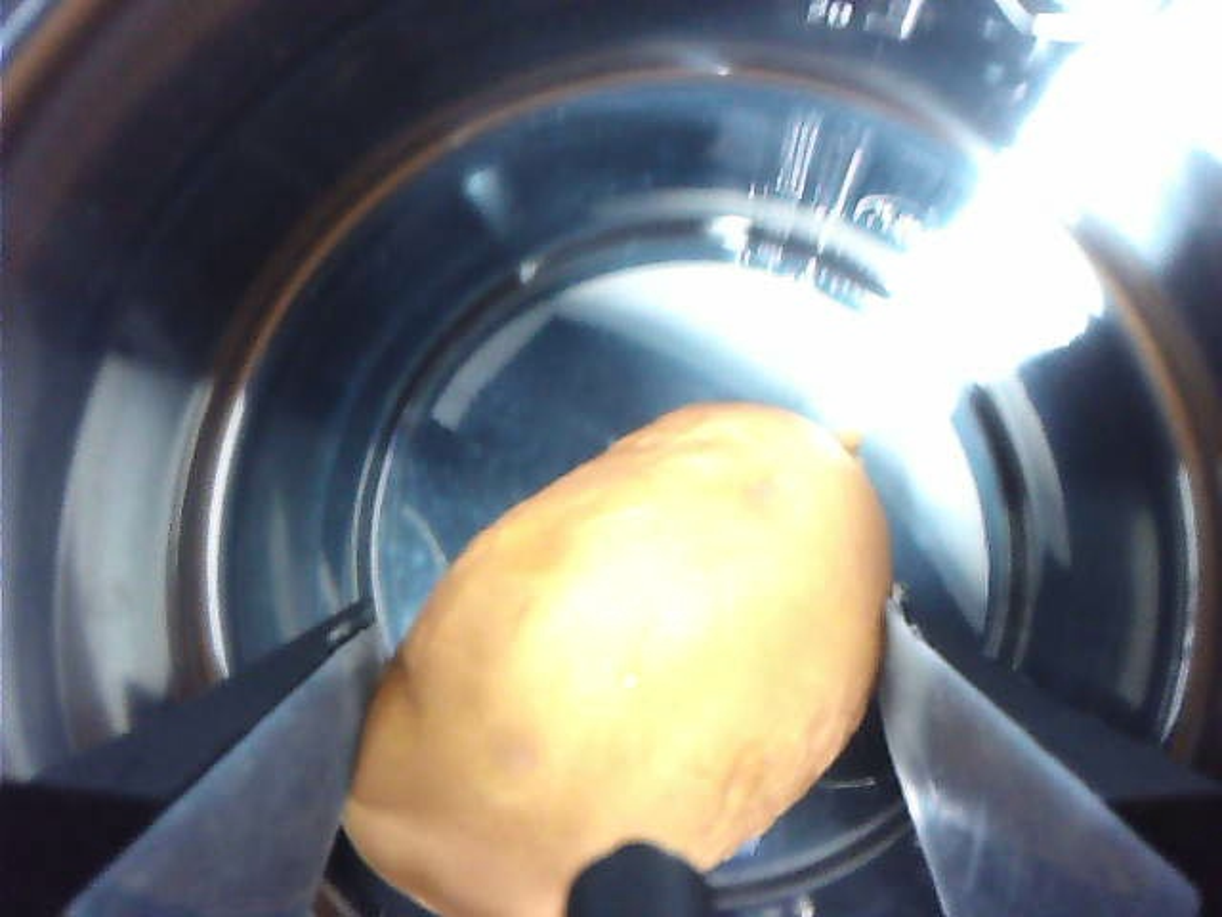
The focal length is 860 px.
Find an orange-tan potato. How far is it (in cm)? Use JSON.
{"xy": [652, 591], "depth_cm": 10.5}
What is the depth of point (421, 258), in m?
0.167
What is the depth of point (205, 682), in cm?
14.8
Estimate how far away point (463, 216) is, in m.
0.165
